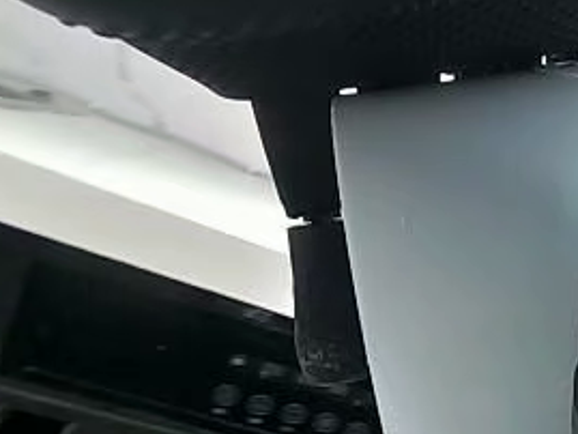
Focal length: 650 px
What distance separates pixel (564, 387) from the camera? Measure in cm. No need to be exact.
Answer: about 8 cm
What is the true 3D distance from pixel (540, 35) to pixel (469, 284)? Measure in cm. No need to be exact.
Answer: about 3 cm
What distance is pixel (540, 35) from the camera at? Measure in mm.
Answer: about 77 mm
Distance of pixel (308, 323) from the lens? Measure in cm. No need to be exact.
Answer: about 13 cm
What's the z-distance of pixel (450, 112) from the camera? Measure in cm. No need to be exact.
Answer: about 9 cm
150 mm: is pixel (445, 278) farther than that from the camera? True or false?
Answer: false
